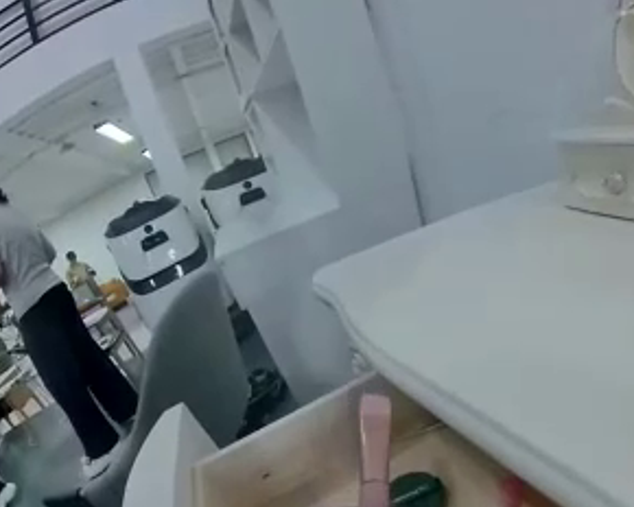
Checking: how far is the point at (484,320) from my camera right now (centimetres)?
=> About 19.5 centimetres from the camera.
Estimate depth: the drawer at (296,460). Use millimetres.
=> It's about 261 millimetres away.
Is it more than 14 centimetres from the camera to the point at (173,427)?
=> yes
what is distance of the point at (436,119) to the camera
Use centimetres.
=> 80.3 centimetres, roughly.
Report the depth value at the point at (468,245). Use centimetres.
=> Looks like 33.7 centimetres.
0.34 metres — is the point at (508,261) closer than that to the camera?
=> yes
